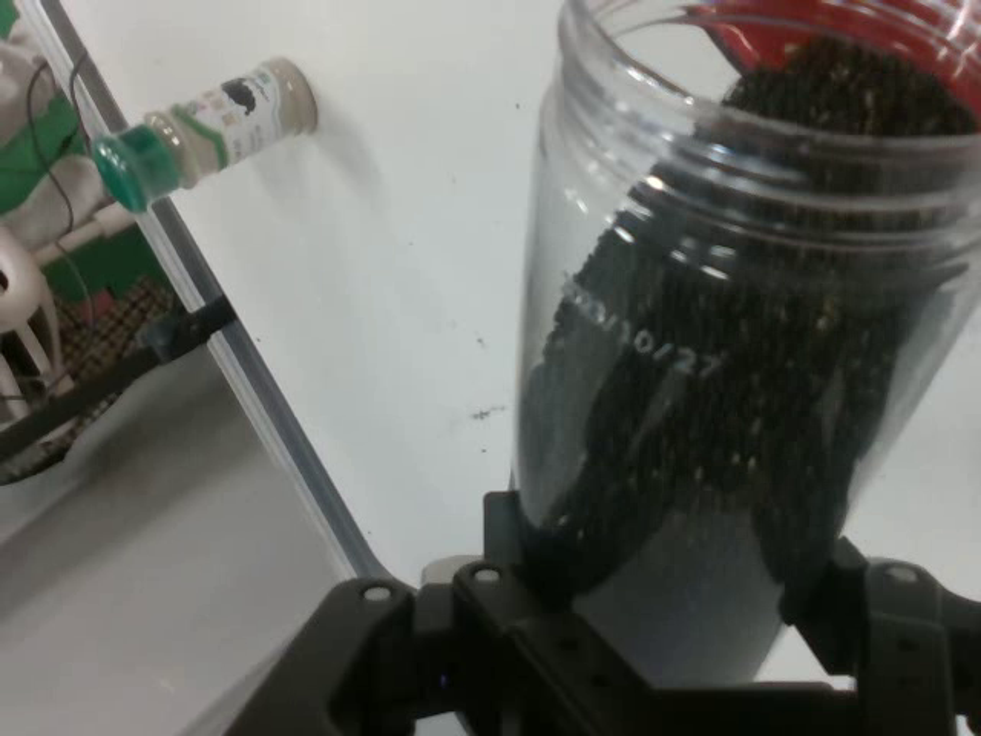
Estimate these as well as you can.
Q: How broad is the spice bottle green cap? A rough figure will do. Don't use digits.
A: Thirty-three millimetres.
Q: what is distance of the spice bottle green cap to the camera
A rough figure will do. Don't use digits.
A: Four hundred thirteen millimetres.
